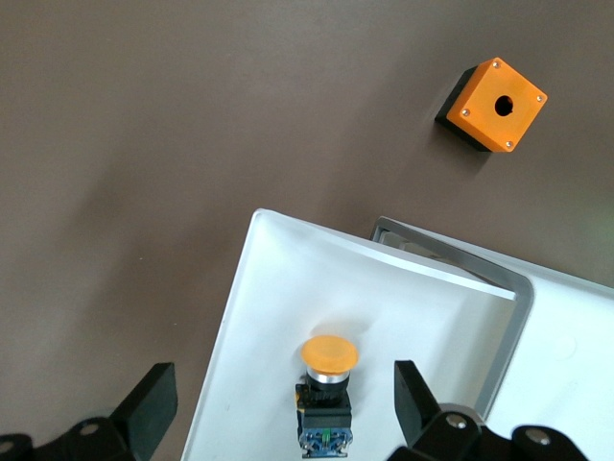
Q1. Would you say the button located at (x=329, y=353) or the point at (x=481, y=36) is farther from the camera?
a: the button located at (x=329, y=353)
b: the point at (x=481, y=36)
A1. b

Q2. If you measured straight from the point at (x=481, y=36) to the button located at (x=329, y=353) with a ruler, what would you get?
a: 0.423 metres
b: 0.868 metres
A2. a

Q3. How big is the depth gap between the point at (x=188, y=303) and the point at (x=503, y=120)?
a: 0.141 metres
b: 0.073 metres
c: 0.037 metres
d: 0.275 metres
A3. b

Q4. Please tell me the depth of the point at (x=30, y=34) as seen from the camera.
a: 0.397 metres
b: 0.094 metres
c: 0.193 metres
d: 0.046 metres
A4. a

Q5. What's the distance from my viewpoint to the point at (x=23, y=246)?
a: 0.443 metres
b: 0.887 metres
A5. a

Q6. What distance is the point at (x=383, y=230) from the camera at?
a: 0.917 metres
b: 0.457 metres
A6. b

Q7. Has the point at (x=15, y=374) got more than 0.7 metres of space between it and the camera?
a: No
b: Yes
A7. a

